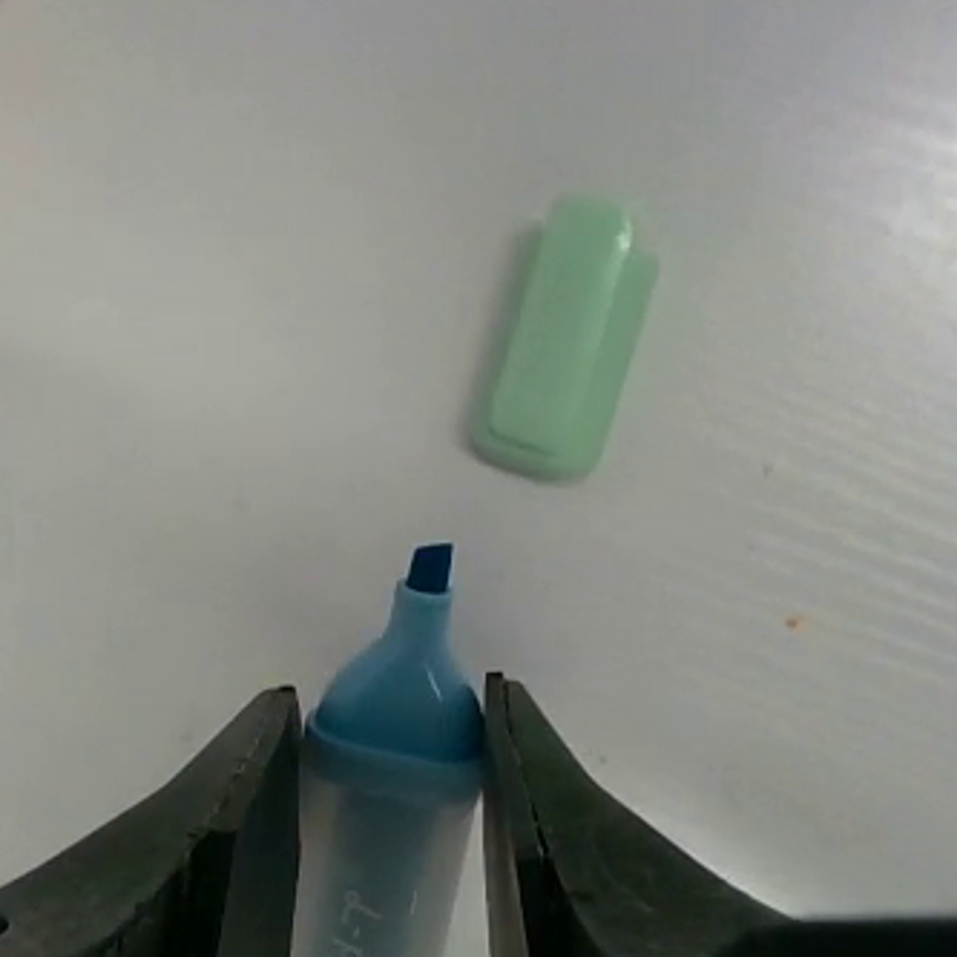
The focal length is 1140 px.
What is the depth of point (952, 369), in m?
0.187
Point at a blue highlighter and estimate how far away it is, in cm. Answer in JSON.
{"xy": [377, 860], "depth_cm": 14.4}
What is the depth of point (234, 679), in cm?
22.6
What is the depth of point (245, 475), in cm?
22.0
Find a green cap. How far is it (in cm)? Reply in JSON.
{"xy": [564, 343], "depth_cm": 18.6}
